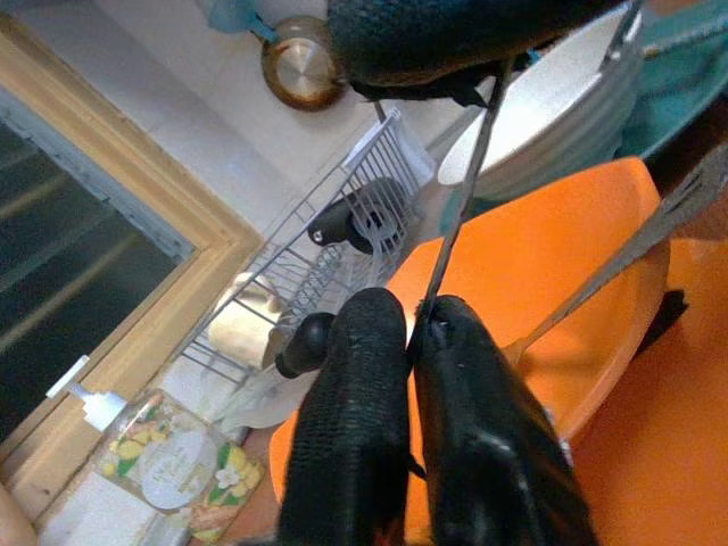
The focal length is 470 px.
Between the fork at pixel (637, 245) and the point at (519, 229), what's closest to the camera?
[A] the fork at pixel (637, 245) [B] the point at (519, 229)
[A] the fork at pixel (637, 245)
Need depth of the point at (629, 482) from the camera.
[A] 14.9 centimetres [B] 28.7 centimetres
[A] 14.9 centimetres
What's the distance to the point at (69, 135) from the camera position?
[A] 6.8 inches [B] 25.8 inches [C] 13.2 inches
[B] 25.8 inches
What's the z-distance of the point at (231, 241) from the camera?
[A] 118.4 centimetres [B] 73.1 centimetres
[B] 73.1 centimetres
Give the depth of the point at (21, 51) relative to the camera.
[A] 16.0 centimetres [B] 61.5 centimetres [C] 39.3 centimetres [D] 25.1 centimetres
[B] 61.5 centimetres
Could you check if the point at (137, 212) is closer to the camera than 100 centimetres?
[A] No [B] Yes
[B] Yes
